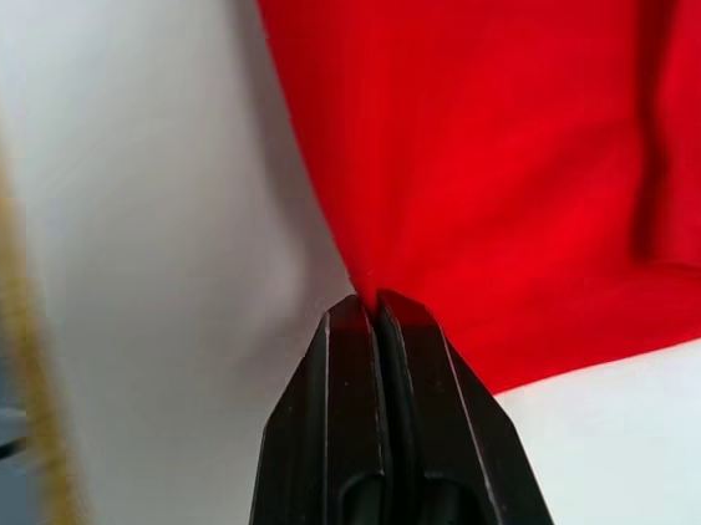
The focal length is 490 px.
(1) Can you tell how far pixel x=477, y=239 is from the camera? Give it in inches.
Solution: 4.5 inches
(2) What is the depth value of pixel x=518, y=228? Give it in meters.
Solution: 0.119 meters
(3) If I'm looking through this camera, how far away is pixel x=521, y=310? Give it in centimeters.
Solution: 12.0 centimeters
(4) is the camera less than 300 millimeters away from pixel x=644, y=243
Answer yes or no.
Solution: Yes
